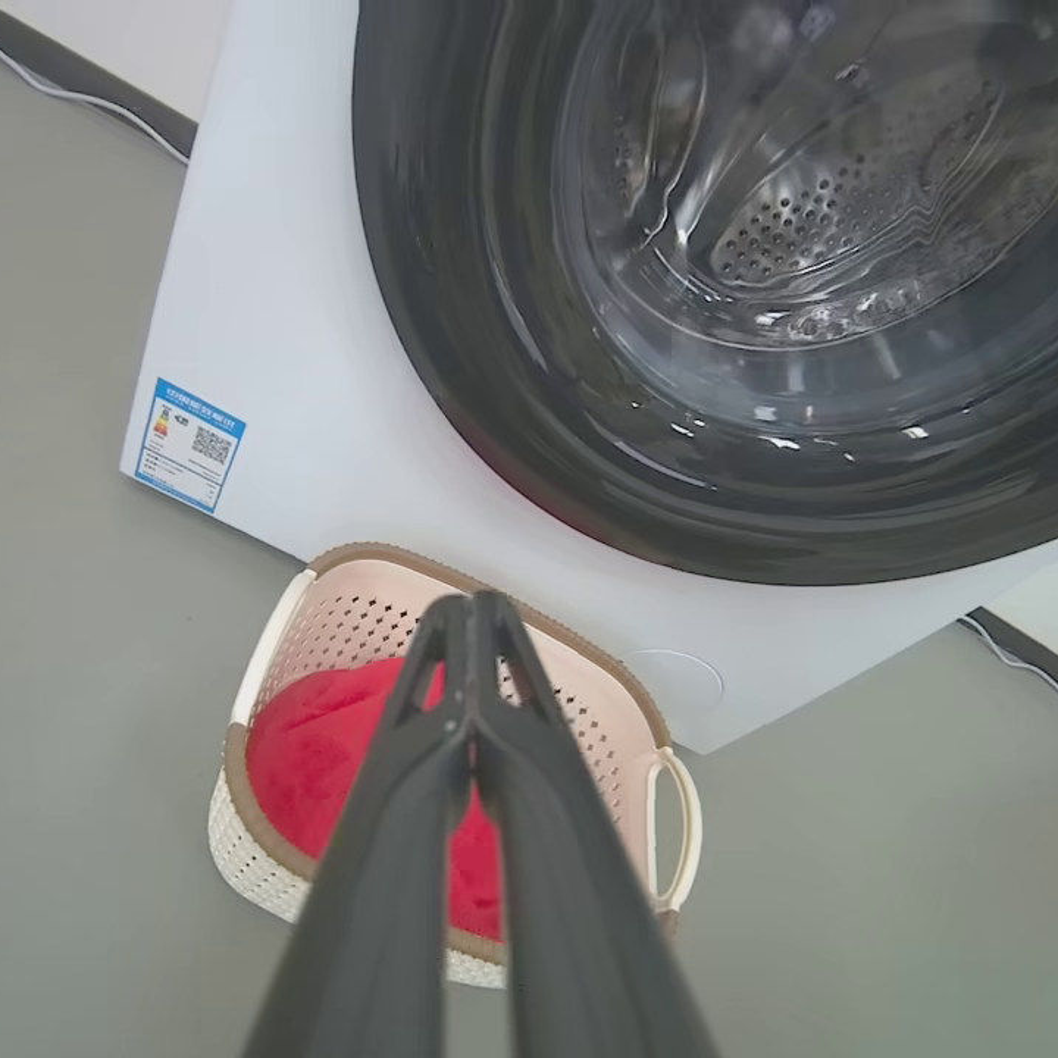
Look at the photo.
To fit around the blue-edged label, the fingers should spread 75 mm.
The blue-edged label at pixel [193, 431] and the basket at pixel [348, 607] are 191 mm apart.
